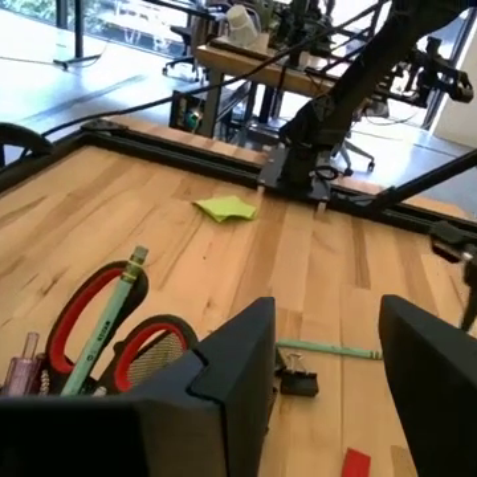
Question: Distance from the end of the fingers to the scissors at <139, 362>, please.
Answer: 15.7 cm

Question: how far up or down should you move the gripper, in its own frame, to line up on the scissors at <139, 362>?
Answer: down: 8.3 cm

